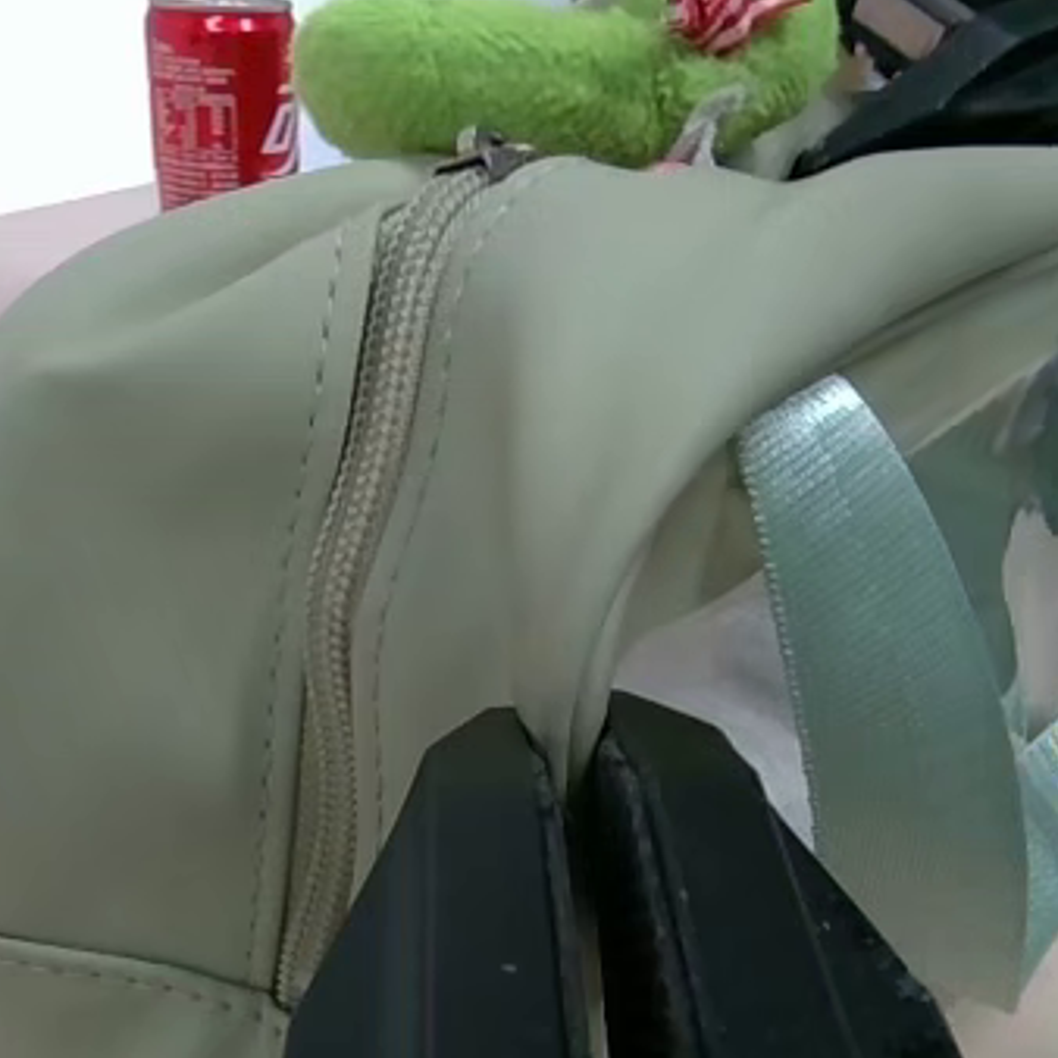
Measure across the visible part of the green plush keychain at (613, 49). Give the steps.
Actual size ~ 7.4 cm
Edge pixels: (299, 86), (837, 24)
Apparent size = sqrt((837 - 299)**2 + (86 - 24)**2) = 542 px
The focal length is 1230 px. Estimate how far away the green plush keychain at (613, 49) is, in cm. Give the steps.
Depth = focal length * actual size / apparent size = 1230 * 7.4 / 542 = 16.8 cm
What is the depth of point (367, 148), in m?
0.16
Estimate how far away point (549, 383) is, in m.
0.11
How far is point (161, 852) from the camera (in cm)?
13.6
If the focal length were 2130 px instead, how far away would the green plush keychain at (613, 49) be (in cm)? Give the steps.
Depth = focal length * actual size / apparent size = 2130 * 7.4 / 542 = 29.1 cm
